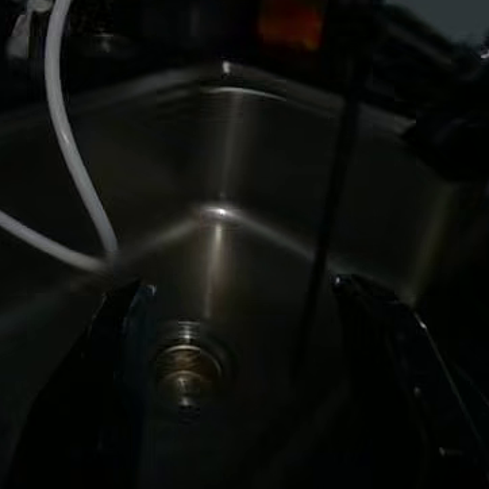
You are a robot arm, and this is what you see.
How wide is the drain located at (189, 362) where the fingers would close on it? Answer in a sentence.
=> The estimated width of the drain located at (189, 362) is 0.075 m.
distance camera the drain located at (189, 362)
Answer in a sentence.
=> The drain located at (189, 362) is at a depth of 0.543 m.
